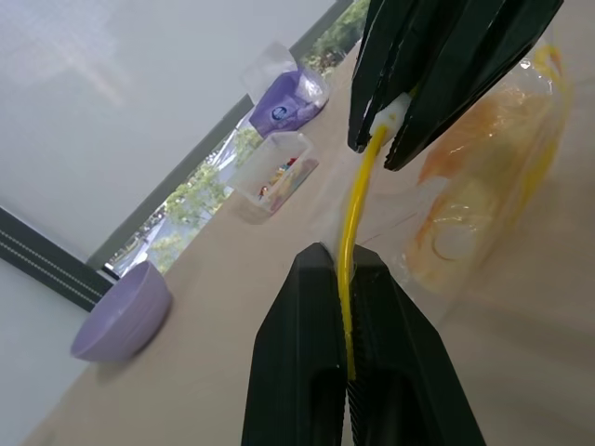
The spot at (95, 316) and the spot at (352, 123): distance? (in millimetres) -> 519
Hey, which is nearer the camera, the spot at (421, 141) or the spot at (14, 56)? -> spot at (421, 141)
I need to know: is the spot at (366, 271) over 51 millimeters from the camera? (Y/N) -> Y
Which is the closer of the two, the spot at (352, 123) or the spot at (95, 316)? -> spot at (352, 123)
